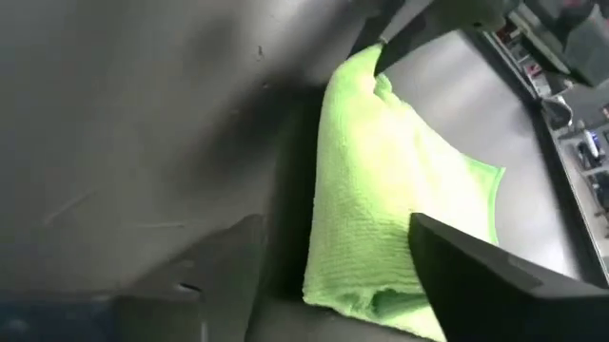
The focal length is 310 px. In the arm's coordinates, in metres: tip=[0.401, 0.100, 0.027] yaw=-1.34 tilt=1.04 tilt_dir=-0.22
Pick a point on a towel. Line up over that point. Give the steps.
Towel: pixel (382, 209)
Spot straight below the gripper: (313, 234)
Error right in the picture ~ 0.015 m
Error up in the picture ~ 0.006 m
Picture right, in the arm's axes = (cos(yaw), sin(yaw)) = (cos(-1.34), sin(-1.34)) = (0.229, -0.973)
Picture up, in the arm's axes = (-sin(yaw), cos(yaw)) = (0.973, 0.229)
Move = error right * picture right + error up * picture up = 0.015 * (0.229, -0.973) + 0.006 * (0.973, 0.229) = (0.009, -0.013) m
Target = tip + move = (0.401, 0.100) + (0.009, -0.013) = (0.410, 0.087) m
Length of the move = sqrt(0.009**2 + (-0.013)**2) = 0.016 m
Lined up before moving (within 0.02 m)? 0.016 < 0.02, so yes
